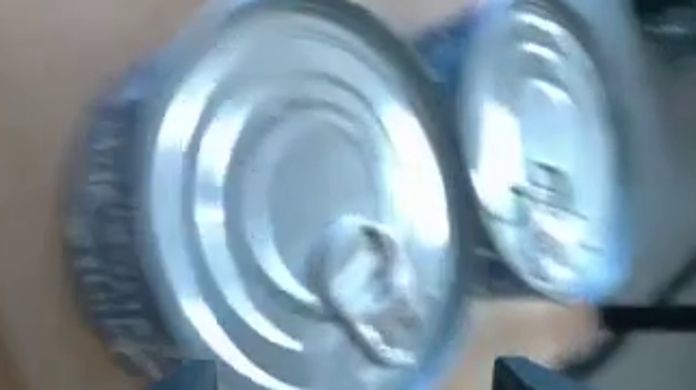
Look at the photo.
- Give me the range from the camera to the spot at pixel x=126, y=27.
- I'd say 147mm.
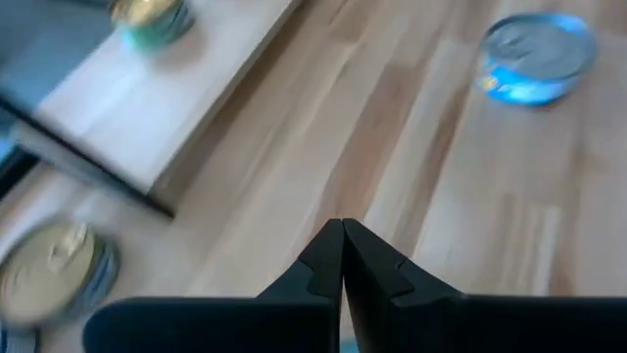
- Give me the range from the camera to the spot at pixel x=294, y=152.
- I'd say 303mm.
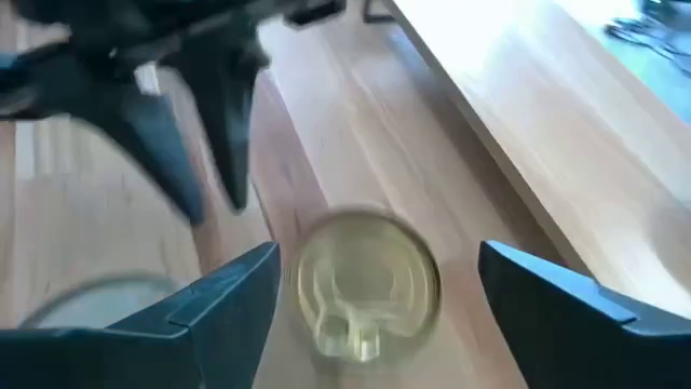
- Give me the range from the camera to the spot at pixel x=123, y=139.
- I'd say 152mm.
